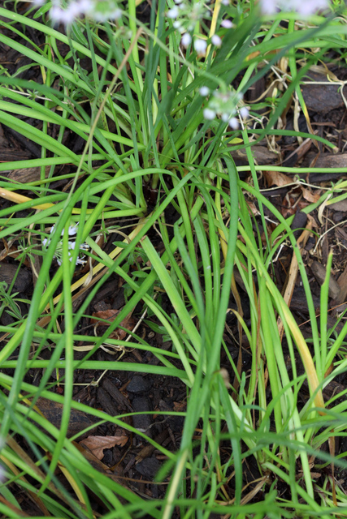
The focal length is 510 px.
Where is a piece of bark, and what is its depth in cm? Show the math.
Pixel: (74, 420)
Opposite edges: (36, 402), (94, 431)
Size in pixels = √((94 - 36)² + (431 - 402)²) = 65 px
Actual size ≈ 7.0 cm
Depth = focal length × actual size / size in pixels = 510 × 7.0 / 65 = 54.9 cm
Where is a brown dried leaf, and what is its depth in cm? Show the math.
Pixel: (102, 443)
Opposite edges: (83, 446), (127, 439)
Size in pixels = √((127 - 83)² + (446 - 439)²) = 45 px
Actual size ≈ 4.7 cm
Depth = focal length × actual size / size in pixels = 510 × 4.7 / 45 = 53.3 cm
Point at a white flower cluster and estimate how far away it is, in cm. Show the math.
Pixel: (223, 106)
Opposite edges: (199, 91), (246, 117)
Size in pixels = √((246 - 199)² + (117 - 91)²) = 54 px
Actual size ≈ 3.8 cm
Depth = focal length × actual size / size in pixels = 510 × 3.8 / 54 = 35.9 cm
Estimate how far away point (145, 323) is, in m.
0.59
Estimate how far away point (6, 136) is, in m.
0.67
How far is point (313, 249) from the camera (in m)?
0.65
